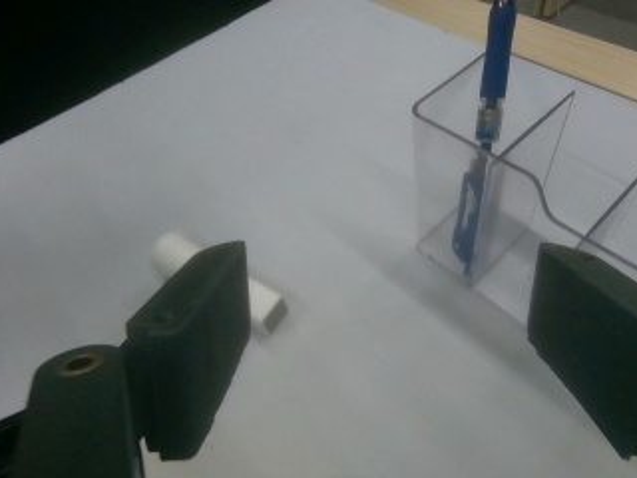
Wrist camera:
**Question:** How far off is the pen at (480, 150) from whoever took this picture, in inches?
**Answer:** About 6.4 inches from the camera.

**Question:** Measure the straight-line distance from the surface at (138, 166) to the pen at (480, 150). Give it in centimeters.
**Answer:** 28.1 centimeters

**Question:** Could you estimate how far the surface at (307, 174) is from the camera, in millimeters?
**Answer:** Approximately 315 millimeters.

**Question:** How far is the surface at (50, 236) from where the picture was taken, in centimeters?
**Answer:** Somewhere near 32.4 centimeters.

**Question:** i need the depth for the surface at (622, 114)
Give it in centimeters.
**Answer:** 20.4 centimeters from the camera.

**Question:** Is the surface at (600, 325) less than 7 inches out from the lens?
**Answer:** yes

